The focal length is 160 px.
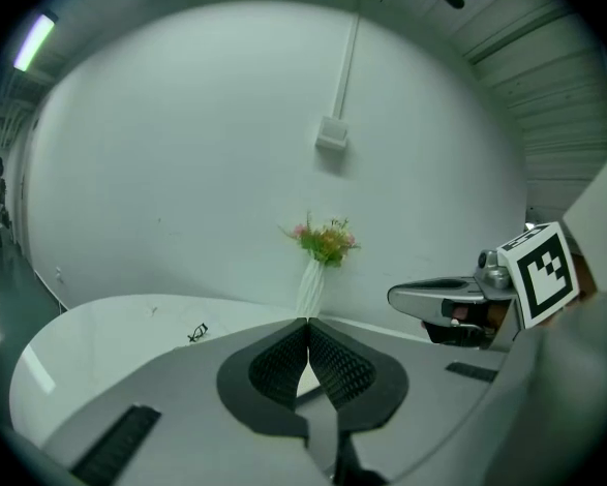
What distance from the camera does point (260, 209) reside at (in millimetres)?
455

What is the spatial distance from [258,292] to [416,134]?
82.9 centimetres

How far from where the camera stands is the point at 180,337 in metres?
0.280

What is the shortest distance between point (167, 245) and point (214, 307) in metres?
0.275

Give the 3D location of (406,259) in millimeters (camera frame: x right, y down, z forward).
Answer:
(399, 63, 537)

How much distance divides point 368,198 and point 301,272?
331 millimetres

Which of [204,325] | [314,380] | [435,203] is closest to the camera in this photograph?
[314,380]

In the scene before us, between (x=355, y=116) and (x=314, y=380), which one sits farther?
(x=355, y=116)

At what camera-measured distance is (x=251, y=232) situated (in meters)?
0.464

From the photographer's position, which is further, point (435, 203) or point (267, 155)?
point (435, 203)

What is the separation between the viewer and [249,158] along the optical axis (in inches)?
16.70

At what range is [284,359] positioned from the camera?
0.257 feet

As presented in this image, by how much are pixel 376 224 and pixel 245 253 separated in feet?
1.454

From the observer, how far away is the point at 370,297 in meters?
0.546

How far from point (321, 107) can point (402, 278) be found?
0.690 meters

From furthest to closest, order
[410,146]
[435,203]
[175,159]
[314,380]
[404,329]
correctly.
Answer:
[404,329] → [435,203] → [410,146] → [175,159] → [314,380]

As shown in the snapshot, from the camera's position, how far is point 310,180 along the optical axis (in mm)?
454

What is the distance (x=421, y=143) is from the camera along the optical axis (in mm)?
459

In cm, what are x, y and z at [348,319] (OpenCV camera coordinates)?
(17.3, 29.1, 55.0)

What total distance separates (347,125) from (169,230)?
66.5cm

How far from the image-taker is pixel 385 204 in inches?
19.32

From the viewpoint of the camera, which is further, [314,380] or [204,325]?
[204,325]

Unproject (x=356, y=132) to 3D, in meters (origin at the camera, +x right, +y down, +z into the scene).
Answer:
(0.173, -0.364, 0.437)
